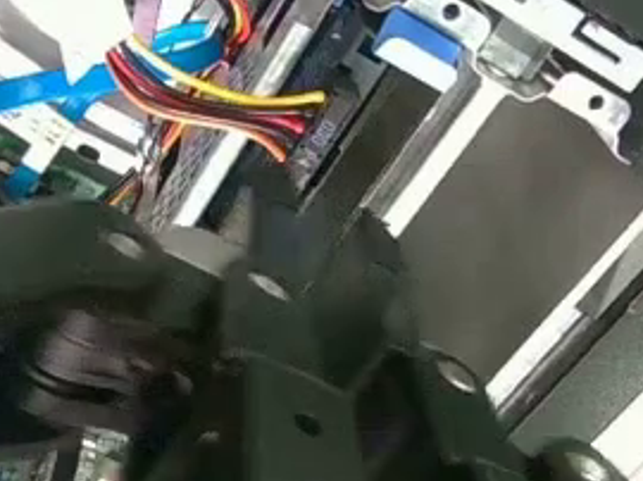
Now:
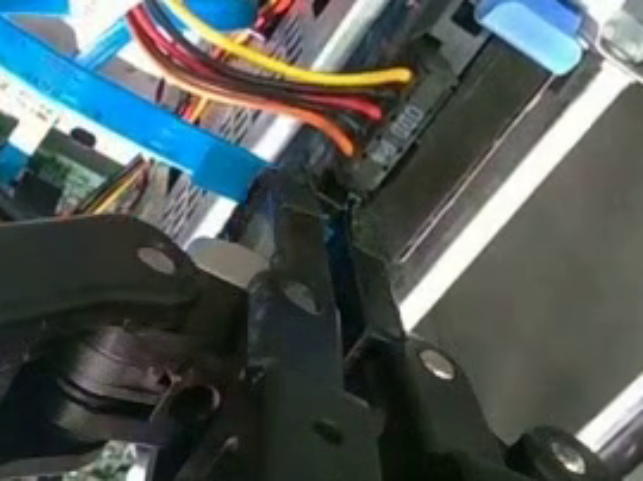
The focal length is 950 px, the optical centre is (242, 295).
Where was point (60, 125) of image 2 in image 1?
[68, 143]
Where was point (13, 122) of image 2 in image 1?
[26, 145]
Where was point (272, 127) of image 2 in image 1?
[225, 141]
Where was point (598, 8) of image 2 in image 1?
[470, 38]
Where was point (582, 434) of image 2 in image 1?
[492, 384]
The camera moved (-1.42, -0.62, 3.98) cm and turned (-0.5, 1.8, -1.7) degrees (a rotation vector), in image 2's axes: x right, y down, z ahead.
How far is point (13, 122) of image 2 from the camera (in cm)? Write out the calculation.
Match in image 1: (26, 145)
Lens distortion: small
Without the rotation = (26, 145) rotated by (0.5, -1.8, 1.7) degrees = (-1, 128)
Shift in x = -1 - 13 = -14 px
Pixels from centre = -1 - 242 = -243 px
Depth = (focal length · move right - pixels from centre · move ahead) / shift = (950 · (-1.42) - (-243) · 3.98) / (-14) = (-1349 - (-967.14)) / (-14) = -381.86 / (-14) = 27.3 cm
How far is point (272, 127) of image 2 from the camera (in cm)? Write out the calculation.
Match in image 1: (225, 141)
Lens distortion: small
Without the rotation = (225, 141) rotated by (0.5, -1.8, 1.7) degrees = (200, 131)
Shift in x = 200 - 272 = -72 px
Pixels from centre = 200 - 242 = -42 px
Depth = (focal length · move right - pixels from centre · move ahead) / shift = (950 · (-1.42) - (-42) · 3.98) / (-72) = (-1349 - (-167.16)) / (-72) = -1181.84 / (-72) = 16.4 cm
